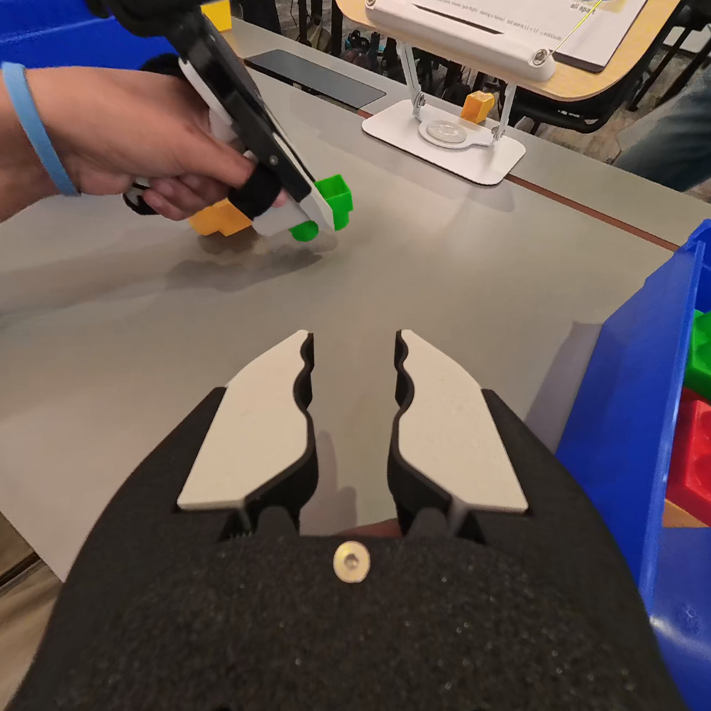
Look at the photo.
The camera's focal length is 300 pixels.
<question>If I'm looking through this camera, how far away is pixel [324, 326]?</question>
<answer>10.1 in or so.</answer>
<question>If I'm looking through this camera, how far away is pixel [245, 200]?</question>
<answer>8.4 in or so.</answer>
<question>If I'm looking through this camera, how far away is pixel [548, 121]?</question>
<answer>54.7 in or so.</answer>
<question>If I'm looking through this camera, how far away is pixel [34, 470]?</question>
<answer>7.1 in or so.</answer>
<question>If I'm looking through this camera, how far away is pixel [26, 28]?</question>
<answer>14.9 in or so.</answer>
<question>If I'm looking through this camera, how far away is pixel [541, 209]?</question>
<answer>15.3 in or so.</answer>
